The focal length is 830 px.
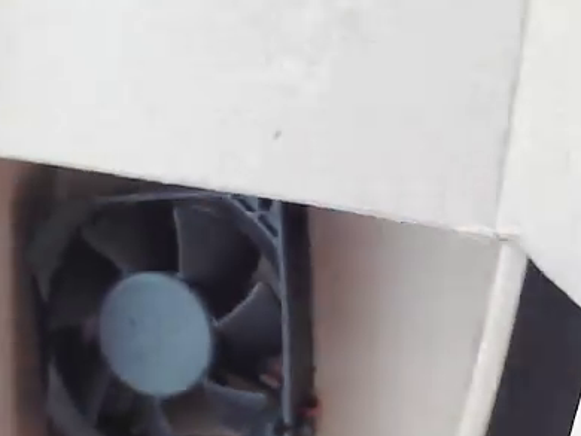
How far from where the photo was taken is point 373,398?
0.278m

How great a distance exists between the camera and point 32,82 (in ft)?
0.610

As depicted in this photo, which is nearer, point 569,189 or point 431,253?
point 569,189

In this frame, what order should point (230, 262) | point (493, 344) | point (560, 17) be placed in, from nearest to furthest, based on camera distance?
point (560, 17), point (493, 344), point (230, 262)

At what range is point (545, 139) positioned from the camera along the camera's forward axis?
15.9 centimetres

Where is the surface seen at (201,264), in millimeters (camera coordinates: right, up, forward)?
(-27, -14, 255)

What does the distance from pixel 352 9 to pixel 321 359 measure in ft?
0.495

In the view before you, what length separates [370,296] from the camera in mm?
275

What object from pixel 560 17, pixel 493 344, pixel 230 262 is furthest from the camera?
pixel 230 262

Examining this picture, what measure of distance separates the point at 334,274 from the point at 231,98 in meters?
0.115

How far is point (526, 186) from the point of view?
0.165m

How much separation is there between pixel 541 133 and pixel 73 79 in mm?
105

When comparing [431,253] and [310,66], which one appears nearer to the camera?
[310,66]

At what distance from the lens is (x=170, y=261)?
0.851ft

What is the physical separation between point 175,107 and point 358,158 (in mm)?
42

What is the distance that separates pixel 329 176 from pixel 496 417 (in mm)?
136

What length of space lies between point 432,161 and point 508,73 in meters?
0.025

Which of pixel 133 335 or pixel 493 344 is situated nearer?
pixel 493 344

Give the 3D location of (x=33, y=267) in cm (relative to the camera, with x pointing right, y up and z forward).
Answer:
(-8.8, -1.6, 27.2)

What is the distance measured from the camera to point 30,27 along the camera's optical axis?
0.183 m

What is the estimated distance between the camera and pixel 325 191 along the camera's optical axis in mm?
175

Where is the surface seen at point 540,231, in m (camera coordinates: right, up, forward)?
(0.052, -0.002, 0.166)

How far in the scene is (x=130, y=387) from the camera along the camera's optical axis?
0.268 m
